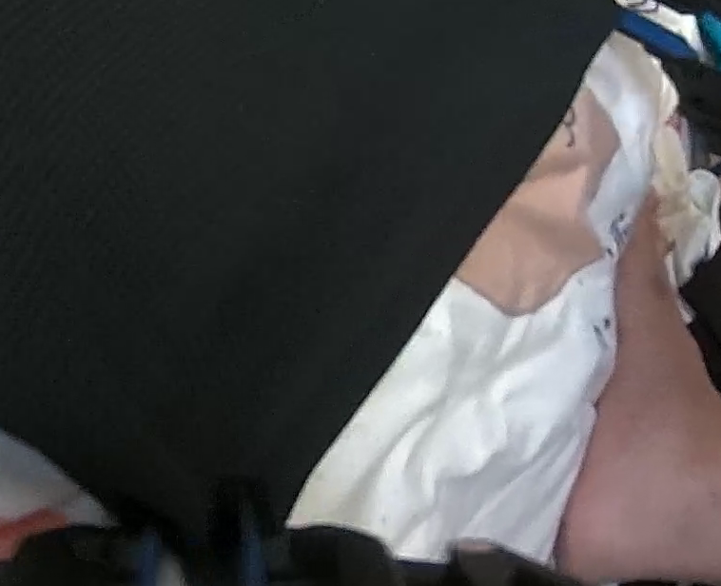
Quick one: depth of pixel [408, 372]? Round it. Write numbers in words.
Twenty-one centimetres

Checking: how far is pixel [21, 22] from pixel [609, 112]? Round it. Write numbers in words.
Thirty-one centimetres

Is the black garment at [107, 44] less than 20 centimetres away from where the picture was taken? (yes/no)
Yes

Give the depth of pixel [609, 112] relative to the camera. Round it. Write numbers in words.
Thirty-five centimetres

